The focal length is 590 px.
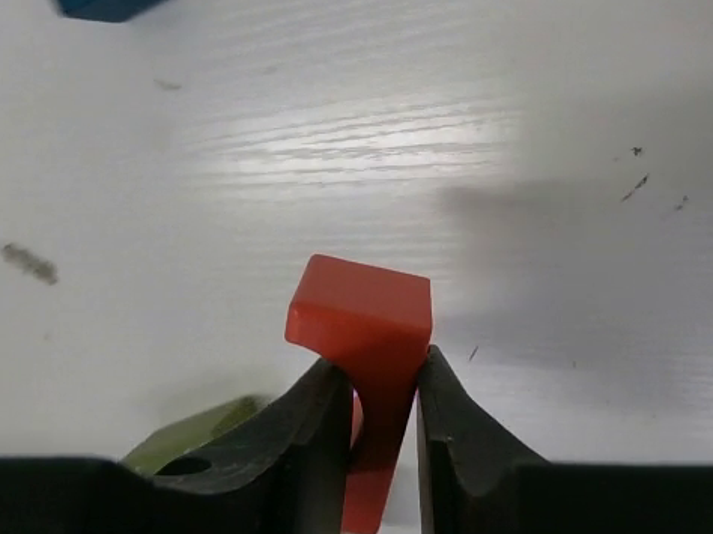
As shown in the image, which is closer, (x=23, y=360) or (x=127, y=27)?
(x=127, y=27)

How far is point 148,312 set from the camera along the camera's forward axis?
0.264 meters

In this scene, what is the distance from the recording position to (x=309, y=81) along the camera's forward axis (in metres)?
0.208

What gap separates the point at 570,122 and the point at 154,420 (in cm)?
22.4

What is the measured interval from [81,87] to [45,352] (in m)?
0.130

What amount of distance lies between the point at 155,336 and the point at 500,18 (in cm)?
19.1

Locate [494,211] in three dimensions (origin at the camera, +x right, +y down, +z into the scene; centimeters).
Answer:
(4.7, -1.9, 19.7)

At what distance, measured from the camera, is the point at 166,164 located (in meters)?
0.239

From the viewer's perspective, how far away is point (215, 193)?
235mm

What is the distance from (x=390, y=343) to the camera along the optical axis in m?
0.122

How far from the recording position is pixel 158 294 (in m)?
0.259

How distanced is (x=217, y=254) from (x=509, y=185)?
0.119 metres

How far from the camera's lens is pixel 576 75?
0.579ft

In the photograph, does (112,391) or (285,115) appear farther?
(112,391)

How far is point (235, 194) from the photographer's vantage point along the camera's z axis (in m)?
0.232

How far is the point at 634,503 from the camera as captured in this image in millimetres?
31

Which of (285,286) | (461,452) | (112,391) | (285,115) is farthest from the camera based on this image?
(112,391)

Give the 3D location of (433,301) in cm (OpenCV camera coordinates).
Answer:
(2.9, 1.3, 21.5)

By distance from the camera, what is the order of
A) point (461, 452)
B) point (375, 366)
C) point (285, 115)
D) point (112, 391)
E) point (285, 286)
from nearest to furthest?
1. point (461, 452)
2. point (375, 366)
3. point (285, 115)
4. point (285, 286)
5. point (112, 391)

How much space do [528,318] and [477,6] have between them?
0.340ft

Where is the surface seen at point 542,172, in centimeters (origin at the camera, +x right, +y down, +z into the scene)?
(6.0, -3.1, 18.8)

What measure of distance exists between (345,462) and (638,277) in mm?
126

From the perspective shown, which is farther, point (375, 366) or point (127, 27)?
point (127, 27)
